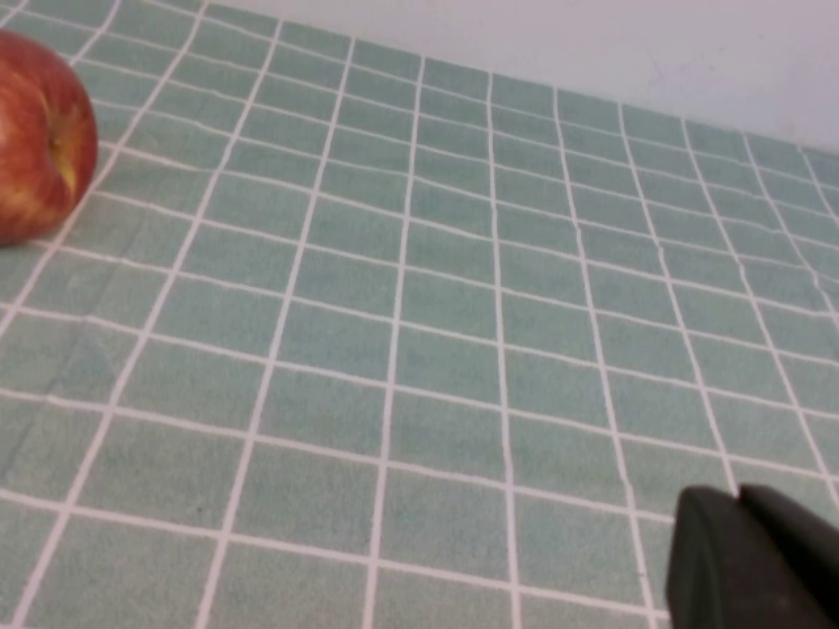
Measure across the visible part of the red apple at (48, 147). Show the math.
True span ≈ 7.4 cm
Edges: (48, 49), (48, 231)
Apparent span = 231 - 49 = 182 px
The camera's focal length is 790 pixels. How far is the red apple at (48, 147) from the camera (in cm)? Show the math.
Distance = focal length · true span / apparent span = 790 · 7.4 / 182 = 32.1 cm
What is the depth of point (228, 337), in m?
0.332
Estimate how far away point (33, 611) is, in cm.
24.1
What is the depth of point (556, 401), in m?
0.354
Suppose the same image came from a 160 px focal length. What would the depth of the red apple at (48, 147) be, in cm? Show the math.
Distance = focal length · true span / apparent span = 160 · 7.4 / 182 = 6.5 cm
